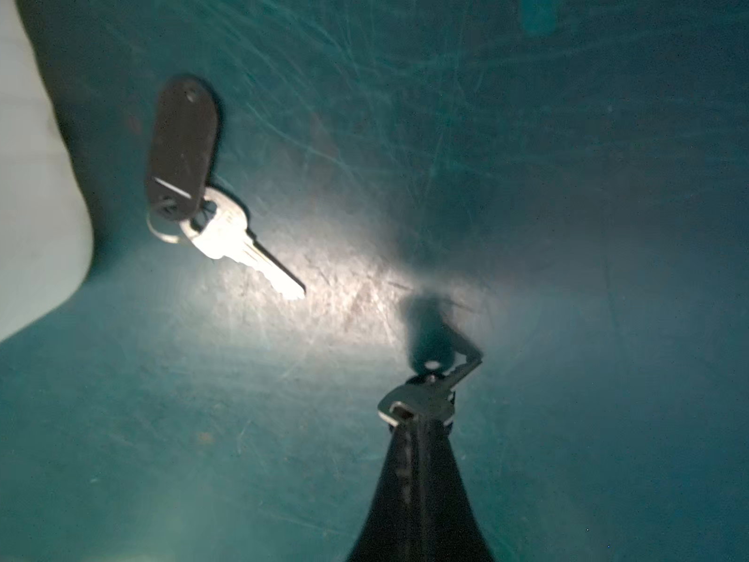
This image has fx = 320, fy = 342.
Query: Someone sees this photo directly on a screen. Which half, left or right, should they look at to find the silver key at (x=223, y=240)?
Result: Left.
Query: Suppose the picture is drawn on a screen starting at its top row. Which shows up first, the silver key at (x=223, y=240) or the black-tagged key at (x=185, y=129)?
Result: The black-tagged key.
